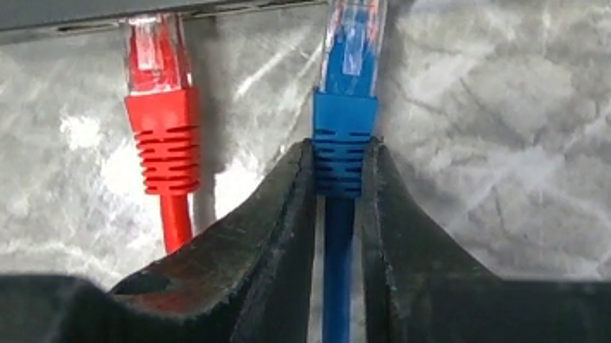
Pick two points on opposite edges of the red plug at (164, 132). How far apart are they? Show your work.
Real size ≈ 1.3 cm
Edge pixels: (136, 139), (198, 125)
Size in pixels = √((198 − 136)² + (139 − 125)²) = 64 px
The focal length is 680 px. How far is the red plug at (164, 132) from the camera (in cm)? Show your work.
Depth = focal length × real size / size in pixels = 680 × 1.3 / 64 = 13.8 cm
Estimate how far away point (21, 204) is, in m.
0.158
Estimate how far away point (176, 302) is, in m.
0.067
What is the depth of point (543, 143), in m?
0.150
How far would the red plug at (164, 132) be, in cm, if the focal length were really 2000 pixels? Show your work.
Depth = focal length × real size / size in pixels = 2000 × 1.3 / 64 = 40.6 cm
